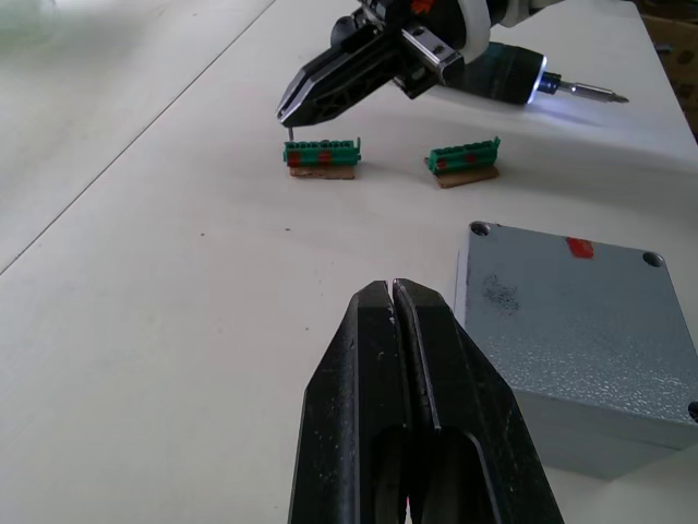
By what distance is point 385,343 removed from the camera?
70 mm

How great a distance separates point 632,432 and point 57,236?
10.97 inches

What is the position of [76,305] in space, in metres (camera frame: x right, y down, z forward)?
(-0.134, 0.021, 0.206)

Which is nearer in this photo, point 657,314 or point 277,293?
point 657,314

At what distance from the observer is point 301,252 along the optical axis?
0.762ft

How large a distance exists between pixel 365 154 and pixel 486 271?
0.158m

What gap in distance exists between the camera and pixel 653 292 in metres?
0.156

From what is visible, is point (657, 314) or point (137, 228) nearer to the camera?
point (657, 314)

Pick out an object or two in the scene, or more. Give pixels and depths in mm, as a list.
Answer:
- electric screwdriver (506, 78): 317 mm
- lid (566, 295): 152 mm

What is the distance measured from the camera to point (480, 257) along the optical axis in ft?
0.526

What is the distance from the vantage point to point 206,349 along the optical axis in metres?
0.193

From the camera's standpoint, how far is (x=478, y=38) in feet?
0.720

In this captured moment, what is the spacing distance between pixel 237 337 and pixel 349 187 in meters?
0.119

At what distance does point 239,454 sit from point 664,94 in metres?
0.418

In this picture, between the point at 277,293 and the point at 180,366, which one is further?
the point at 277,293

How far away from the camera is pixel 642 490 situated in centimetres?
16.4

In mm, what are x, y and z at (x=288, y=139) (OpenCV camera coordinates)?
(-44, -84, 295)

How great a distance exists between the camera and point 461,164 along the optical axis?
0.270 m
